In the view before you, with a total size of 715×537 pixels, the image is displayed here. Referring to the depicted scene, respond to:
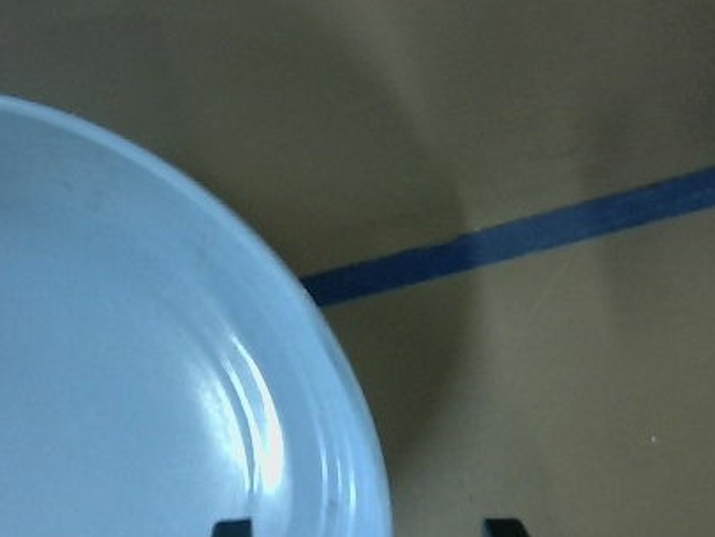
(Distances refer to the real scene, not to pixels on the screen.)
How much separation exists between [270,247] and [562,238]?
0.08m

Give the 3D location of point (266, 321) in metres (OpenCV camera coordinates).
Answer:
(-0.024, 0.014, 0.215)

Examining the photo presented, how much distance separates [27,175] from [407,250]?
101 millimetres

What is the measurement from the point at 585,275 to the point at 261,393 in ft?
0.31

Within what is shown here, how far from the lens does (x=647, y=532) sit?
23.9 centimetres

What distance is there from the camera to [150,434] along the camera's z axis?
23.1 centimetres

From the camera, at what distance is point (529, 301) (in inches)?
8.81

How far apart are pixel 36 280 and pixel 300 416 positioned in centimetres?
8.1

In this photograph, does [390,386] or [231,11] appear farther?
[390,386]

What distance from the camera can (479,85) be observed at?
0.686 feet

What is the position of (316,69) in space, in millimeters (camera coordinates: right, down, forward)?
(-11, -52, 212)

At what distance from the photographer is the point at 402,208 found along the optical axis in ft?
0.72

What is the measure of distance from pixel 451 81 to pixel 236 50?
0.185ft

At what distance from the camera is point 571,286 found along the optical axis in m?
0.22

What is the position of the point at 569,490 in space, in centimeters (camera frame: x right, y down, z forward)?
(6.0, 6.3, 23.8)

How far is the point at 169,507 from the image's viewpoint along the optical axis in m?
0.24

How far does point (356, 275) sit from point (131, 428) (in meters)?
0.08

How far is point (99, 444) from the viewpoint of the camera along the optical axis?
0.23 meters

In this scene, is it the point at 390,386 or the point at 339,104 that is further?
the point at 390,386

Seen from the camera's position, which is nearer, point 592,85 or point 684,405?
point 592,85

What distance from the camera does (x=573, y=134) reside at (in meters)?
0.21
